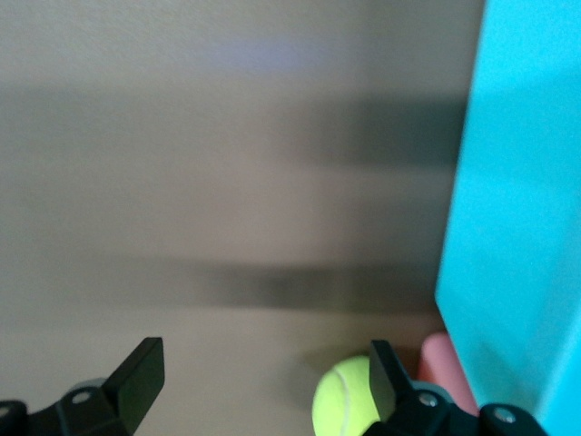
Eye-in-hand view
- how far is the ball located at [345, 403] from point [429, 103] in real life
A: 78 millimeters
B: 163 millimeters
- B
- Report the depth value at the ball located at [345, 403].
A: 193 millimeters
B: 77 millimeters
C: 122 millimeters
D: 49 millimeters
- A
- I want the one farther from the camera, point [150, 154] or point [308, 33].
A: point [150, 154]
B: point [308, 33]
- A
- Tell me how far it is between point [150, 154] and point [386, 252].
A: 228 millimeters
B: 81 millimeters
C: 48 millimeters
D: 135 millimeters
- D
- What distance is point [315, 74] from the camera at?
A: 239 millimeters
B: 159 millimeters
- B
